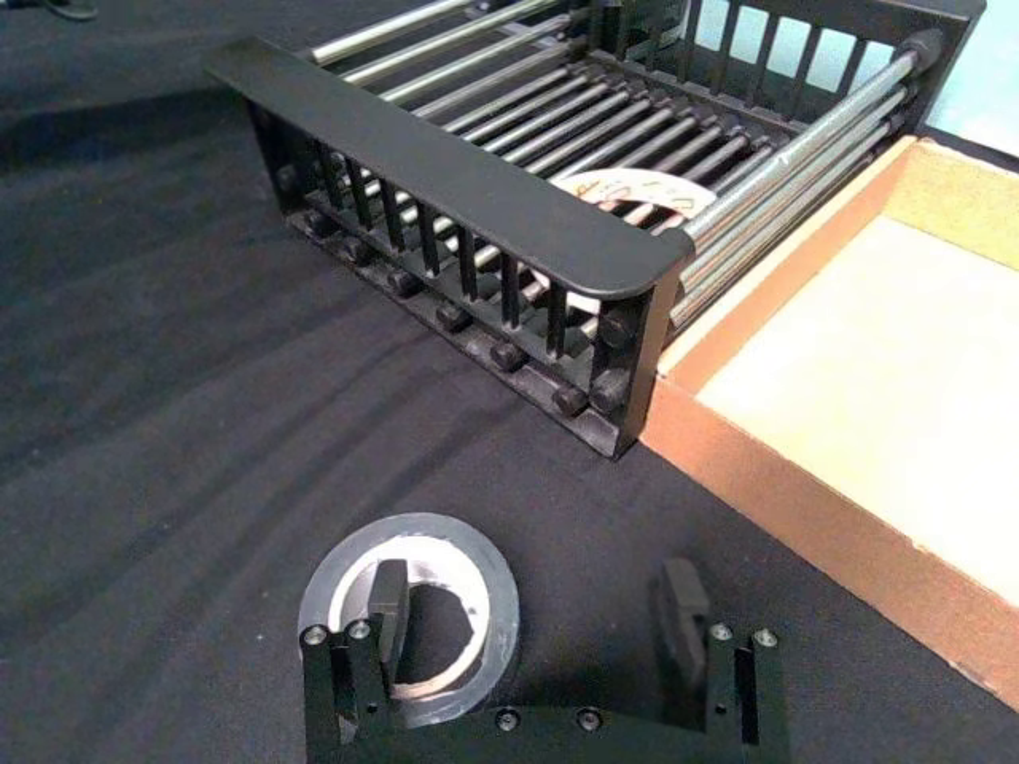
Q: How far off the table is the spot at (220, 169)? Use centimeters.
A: 0.0
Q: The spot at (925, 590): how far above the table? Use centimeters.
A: 2.4
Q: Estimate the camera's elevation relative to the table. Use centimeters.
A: 18.8
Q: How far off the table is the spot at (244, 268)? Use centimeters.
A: 0.0
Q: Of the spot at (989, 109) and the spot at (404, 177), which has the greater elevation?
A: spot at (404, 177)
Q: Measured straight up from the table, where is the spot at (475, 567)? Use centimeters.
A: 2.4
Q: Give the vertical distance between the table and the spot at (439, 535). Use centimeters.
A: 2.4
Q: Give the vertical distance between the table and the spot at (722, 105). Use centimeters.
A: 1.8
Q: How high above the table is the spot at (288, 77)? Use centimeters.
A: 8.6
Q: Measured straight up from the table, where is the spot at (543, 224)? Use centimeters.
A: 8.7
